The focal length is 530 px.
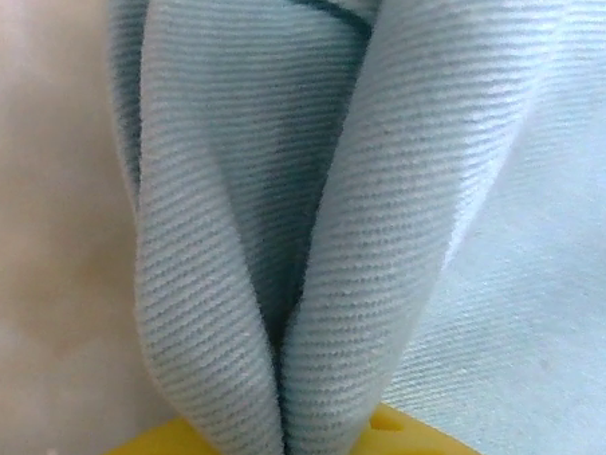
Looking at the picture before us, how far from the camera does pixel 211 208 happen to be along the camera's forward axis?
0.071 meters

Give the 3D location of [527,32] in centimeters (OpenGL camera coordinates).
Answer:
(2.7, 2.4, -6.5)

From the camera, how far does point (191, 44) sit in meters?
0.081

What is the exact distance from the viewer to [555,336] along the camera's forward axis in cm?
12.5

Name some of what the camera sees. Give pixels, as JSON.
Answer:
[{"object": "blue cloth", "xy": [283, 247]}]

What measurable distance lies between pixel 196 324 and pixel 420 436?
0.037 metres

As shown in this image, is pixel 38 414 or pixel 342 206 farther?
pixel 38 414

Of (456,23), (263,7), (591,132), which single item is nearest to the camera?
(456,23)

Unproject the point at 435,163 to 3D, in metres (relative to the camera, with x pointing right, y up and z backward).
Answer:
(0.016, 0.008, -0.065)

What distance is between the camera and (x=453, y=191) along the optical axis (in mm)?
66

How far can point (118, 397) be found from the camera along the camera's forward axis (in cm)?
10.5

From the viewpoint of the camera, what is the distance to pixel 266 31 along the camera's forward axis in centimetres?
8.7

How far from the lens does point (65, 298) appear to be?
0.324 ft

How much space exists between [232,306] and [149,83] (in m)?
0.036

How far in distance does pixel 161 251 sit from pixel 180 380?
0.64 inches

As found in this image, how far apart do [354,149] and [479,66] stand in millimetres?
18

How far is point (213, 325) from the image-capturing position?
0.065m

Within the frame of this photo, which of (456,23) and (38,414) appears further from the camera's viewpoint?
(38,414)
